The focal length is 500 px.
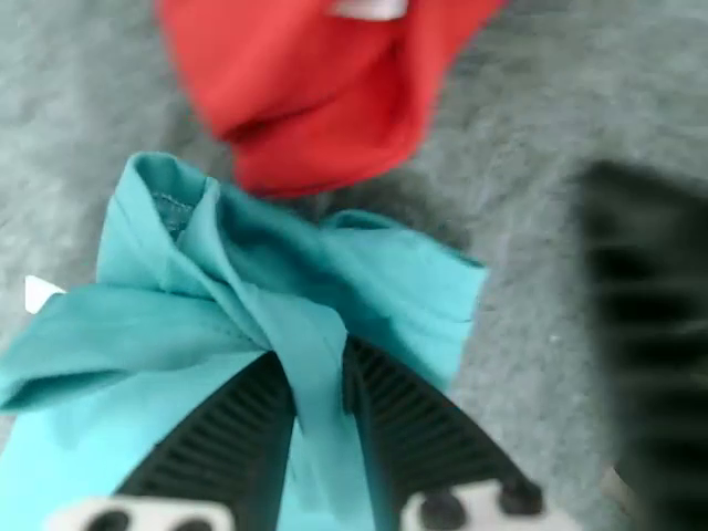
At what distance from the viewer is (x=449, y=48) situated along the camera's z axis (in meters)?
0.130

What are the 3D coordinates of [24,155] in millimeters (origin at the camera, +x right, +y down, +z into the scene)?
(-119, -41, 182)

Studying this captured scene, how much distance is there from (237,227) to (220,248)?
0.93 inches

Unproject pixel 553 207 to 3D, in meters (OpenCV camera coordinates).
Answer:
(0.071, -0.021, 0.176)

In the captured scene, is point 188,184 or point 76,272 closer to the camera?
point 188,184

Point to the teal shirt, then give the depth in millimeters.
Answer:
(387, 290), 140 millimeters

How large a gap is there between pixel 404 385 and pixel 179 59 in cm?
10.8

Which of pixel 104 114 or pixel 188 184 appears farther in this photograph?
pixel 104 114

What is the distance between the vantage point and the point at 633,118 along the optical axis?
168mm

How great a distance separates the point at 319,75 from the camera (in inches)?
4.94

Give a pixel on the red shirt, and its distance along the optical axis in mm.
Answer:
(322, 100), 131 mm

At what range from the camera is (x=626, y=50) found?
0.163 metres

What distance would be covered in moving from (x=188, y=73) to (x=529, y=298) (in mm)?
136

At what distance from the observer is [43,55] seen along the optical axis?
0.173 metres

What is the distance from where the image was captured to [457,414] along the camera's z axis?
0.325 feet

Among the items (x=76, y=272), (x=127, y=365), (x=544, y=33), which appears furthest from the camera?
(x=76, y=272)

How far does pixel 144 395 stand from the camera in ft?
0.488

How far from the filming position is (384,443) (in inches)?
3.69

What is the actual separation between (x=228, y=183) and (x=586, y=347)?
0.479 feet
